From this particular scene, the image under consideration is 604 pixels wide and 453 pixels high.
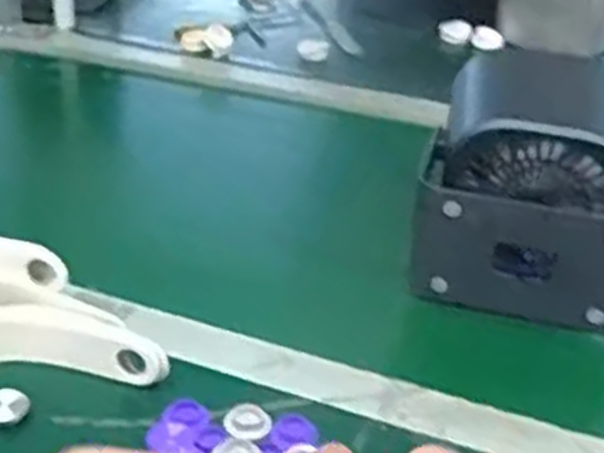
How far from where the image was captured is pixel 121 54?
3.460 feet

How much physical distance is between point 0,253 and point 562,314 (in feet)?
1.168

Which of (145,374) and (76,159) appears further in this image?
(76,159)

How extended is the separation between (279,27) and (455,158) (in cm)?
53.0

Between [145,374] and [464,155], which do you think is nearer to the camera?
[145,374]

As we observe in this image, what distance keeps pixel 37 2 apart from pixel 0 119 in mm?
163

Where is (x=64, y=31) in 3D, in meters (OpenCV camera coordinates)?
(-0.271, -0.222, 1.067)

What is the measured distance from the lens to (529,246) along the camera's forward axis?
0.611m

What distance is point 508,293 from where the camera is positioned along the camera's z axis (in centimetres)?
62.2

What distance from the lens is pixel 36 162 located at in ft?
3.526

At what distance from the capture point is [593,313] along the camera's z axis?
608mm

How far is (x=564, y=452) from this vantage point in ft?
1.709

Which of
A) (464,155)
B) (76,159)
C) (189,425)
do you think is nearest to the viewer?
(189,425)

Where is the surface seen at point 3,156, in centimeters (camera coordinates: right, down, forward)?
(-34.2, -8.0, 106.8)

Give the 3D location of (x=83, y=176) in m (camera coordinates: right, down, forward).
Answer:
(-0.251, -0.057, 1.074)

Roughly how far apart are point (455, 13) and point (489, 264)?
0.538m

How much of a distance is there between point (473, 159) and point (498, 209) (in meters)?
0.047

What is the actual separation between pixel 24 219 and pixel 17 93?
145 millimetres

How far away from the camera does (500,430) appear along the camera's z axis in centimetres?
52.4

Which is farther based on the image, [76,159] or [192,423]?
[76,159]

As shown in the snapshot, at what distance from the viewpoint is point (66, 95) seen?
41.83 inches

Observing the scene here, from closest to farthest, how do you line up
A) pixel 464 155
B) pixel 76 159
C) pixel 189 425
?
pixel 189 425
pixel 464 155
pixel 76 159

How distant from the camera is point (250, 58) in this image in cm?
104.3
